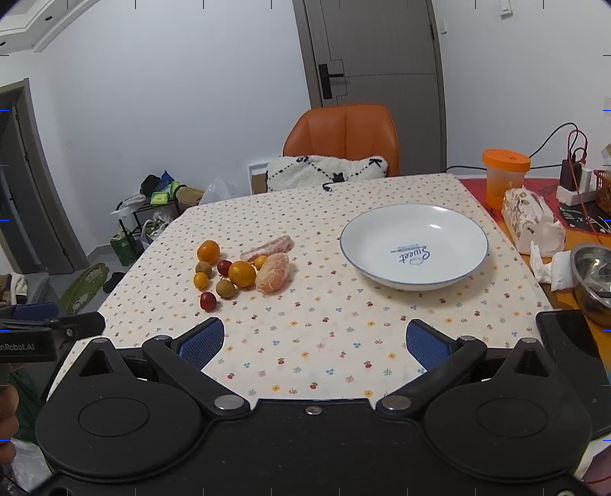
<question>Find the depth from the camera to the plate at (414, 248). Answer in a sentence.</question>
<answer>Measured from the camera, the plate at (414, 248) is 398 millimeters away.</answer>
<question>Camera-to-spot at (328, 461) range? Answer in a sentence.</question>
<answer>From the lens, the spot at (328, 461) is about 41 millimeters away.</answer>
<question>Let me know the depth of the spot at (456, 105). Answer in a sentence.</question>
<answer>From the viewpoint of this photo, the spot at (456, 105) is 1376 millimeters away.</answer>
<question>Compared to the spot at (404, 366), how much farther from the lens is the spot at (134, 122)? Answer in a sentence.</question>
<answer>Seen from the camera, the spot at (134, 122) lies further off than the spot at (404, 366) by about 1426 millimeters.</answer>
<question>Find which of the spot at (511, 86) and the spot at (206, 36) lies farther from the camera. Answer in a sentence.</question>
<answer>Of the pair the spot at (511, 86) and the spot at (206, 36), the one farther out is the spot at (206, 36).</answer>
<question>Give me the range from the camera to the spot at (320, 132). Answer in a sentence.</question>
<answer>Seen from the camera, the spot at (320, 132) lies at a depth of 1063 millimeters.</answer>
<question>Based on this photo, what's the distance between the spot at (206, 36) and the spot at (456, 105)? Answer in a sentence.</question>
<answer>The direct distance between the spot at (206, 36) and the spot at (456, 105) works out to 1642 millimeters.</answer>
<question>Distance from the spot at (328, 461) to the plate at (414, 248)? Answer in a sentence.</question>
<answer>The plate at (414, 248) and the spot at (328, 461) are 387 millimeters apart.</answer>
